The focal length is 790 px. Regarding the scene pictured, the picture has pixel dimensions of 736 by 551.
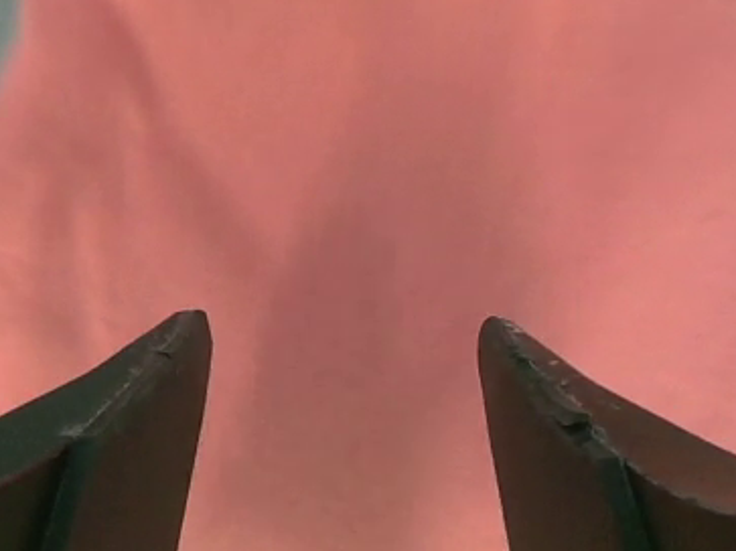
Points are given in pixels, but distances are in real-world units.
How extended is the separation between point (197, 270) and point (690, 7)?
0.15m

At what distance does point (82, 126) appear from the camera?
20.9 cm

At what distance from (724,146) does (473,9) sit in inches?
3.05

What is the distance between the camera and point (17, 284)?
0.635ft

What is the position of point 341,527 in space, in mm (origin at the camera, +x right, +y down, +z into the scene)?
(-7, 64, 205)

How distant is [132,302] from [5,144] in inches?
2.11

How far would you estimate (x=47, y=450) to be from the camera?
0.08 metres

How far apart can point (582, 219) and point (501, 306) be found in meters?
0.03

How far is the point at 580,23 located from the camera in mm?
215

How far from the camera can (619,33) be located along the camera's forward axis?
0.705ft

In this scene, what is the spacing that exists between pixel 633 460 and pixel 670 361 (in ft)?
0.45

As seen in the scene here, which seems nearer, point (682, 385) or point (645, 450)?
point (645, 450)

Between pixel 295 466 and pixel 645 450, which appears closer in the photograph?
pixel 645 450

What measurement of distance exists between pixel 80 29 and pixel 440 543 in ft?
0.56

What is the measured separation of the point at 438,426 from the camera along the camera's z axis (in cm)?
20.9

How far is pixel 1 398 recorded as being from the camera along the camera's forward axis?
187 millimetres

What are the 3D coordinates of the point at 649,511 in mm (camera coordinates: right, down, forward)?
(24, 20, 69)

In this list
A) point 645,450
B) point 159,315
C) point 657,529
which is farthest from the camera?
point 159,315

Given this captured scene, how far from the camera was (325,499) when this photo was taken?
20.5 cm

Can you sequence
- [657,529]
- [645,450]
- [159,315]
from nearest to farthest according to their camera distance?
[657,529], [645,450], [159,315]

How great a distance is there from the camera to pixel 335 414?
20.8 cm

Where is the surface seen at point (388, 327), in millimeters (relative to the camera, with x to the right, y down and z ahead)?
(5, 14, 211)
